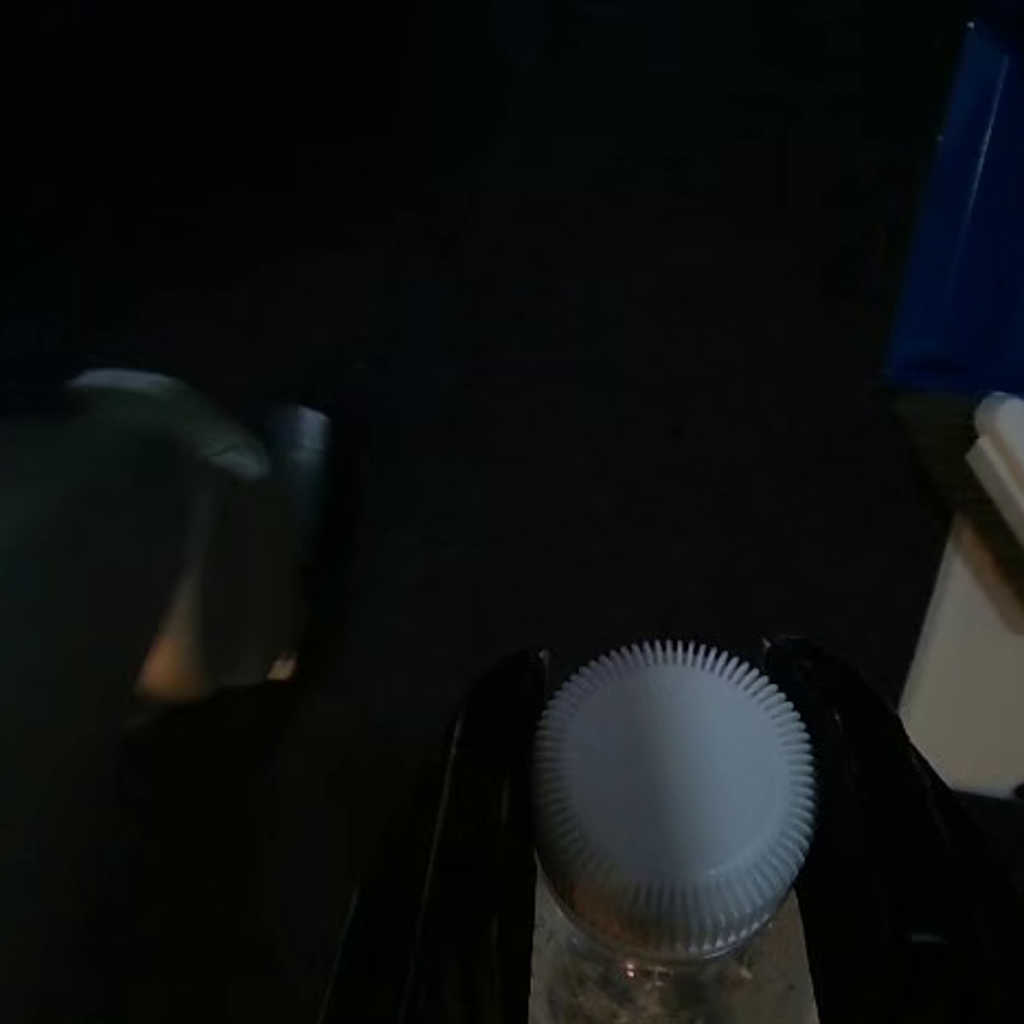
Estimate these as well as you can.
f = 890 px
Input: Please report the distance between the lens and the ribbed white cap. Use a full sentence.
Output: Seen from the camera, the ribbed white cap lies at a depth of 7.6cm.
Input: Hey, how wide's the ribbed white cap? Use a full sentence.
Output: The ribbed white cap has a width of 2.4cm.
